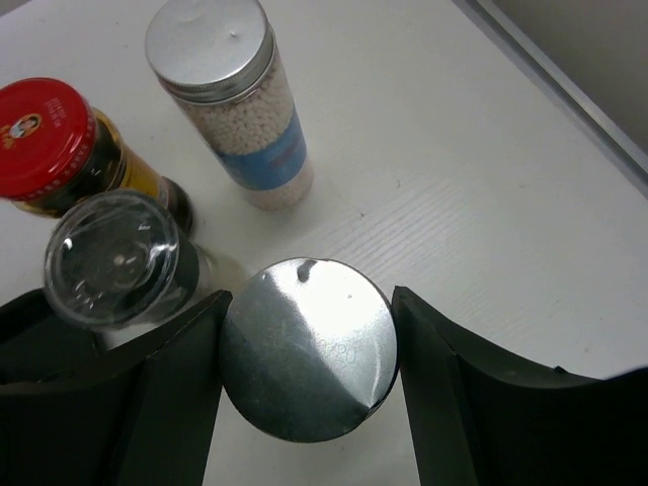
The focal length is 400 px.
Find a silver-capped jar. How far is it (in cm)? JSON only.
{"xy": [213, 53], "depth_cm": 17.3}
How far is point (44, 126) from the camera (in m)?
0.189
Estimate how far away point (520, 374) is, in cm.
6.9
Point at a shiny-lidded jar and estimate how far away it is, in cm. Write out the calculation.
Position in the image: (123, 267)
Endpoints: (46, 296), (184, 234)
Size in the image = √((184 - 46)² + (296 - 234)²) = 151 px
Actual size ≈ 6.4 cm
Distance from the camera = focal length × actual size / size in the image = 400 × 6.4 / 151 = 17.0 cm
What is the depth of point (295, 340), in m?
0.121
